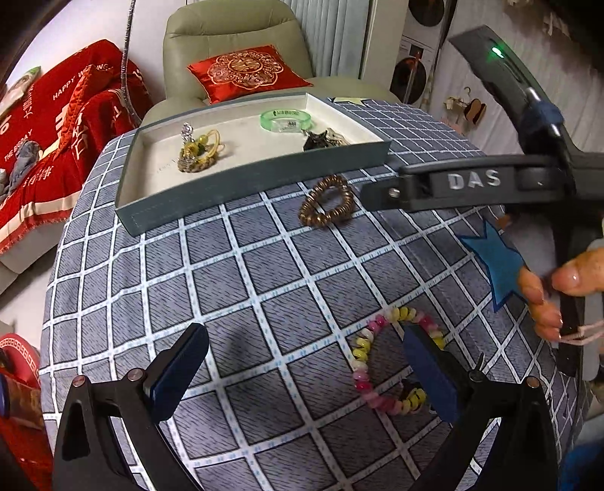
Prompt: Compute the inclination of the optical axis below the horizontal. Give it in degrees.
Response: 51°

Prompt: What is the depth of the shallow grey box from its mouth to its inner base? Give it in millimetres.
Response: 31 mm

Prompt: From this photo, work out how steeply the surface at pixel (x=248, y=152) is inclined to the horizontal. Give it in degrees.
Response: 1°

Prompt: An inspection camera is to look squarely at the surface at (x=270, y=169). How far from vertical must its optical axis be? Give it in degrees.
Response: 86°

